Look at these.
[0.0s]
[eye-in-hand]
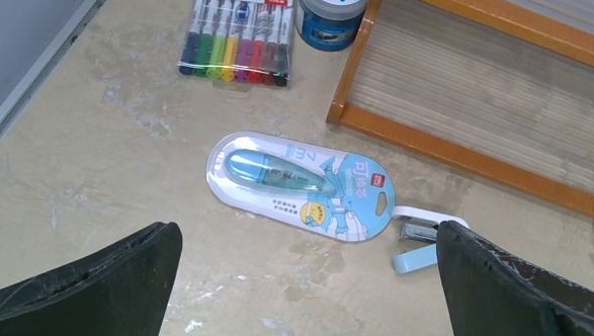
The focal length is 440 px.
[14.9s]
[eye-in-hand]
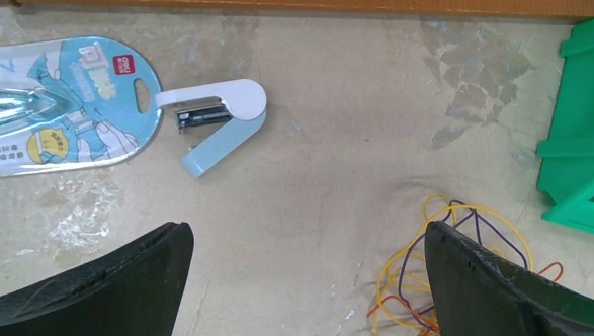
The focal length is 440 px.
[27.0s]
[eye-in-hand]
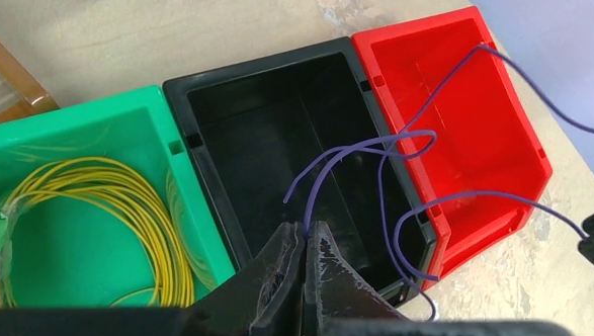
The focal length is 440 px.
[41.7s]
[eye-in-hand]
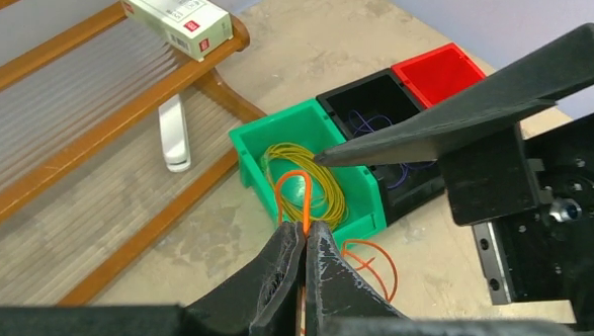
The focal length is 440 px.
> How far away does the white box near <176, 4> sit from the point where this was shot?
The range from the camera to the white box near <176, 4> is 18.3 inches.
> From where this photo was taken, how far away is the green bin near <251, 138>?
The range from the camera to the green bin near <251, 138> is 21.1 inches.
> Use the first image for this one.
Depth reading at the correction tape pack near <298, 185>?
The distance between the lens and the correction tape pack near <298, 185> is 14.7 inches.
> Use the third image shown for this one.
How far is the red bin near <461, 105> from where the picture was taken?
The distance between the camera and the red bin near <461, 105> comes out to 14.1 inches.
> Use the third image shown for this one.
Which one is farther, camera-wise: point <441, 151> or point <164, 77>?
Of the pair point <441, 151> and point <164, 77>, the one farther out is point <441, 151>.
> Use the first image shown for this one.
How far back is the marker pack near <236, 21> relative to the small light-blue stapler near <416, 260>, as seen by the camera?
Seen from the camera, the marker pack near <236, 21> lies further off than the small light-blue stapler near <416, 260> by about 2.8 inches.
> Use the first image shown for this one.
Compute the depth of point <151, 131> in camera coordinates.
The image puts point <151, 131> at a depth of 15.6 inches.
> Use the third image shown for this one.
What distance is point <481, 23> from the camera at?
The z-distance from the camera to point <481, 23> is 12.5 inches.
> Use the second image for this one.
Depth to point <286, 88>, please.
Point <286, 88> has a depth from the camera of 12.0 inches.
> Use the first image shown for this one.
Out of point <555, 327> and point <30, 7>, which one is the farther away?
Checking point <555, 327> against point <30, 7>, the farther from the camera turns out to be point <30, 7>.
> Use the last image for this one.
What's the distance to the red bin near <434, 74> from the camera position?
The distance between the camera and the red bin near <434, 74> comes out to 25.2 inches.
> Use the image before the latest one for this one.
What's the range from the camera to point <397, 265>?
The camera is separated from point <397, 265> by 11.6 inches.
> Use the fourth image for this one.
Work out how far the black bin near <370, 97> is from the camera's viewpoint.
The black bin near <370, 97> sits 23.5 inches from the camera.
